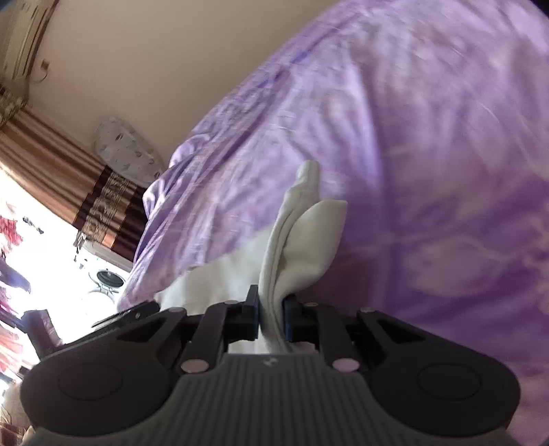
How far does the camera sit from the point at (398, 280)? Report lengths in millimetres. Return JSON.

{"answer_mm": 196}

Find the real distance, not the image one, between the point at (71, 131) and the point at (398, 280). Report lengths in millimetres. Return JSON.

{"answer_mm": 2439}

Straight-line distance, the point at (243, 125) to the point at (156, 263)? Report lengths in millimetres. Return JSON.

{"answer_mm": 407}

Work out how far the point at (135, 182) is from the point at (172, 46). Report lengths in millimetres. Return JSON.

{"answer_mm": 1065}

Say whether the point at (172, 46) sits closer to the lens than the point at (135, 182) does. Return JSON.

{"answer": true}

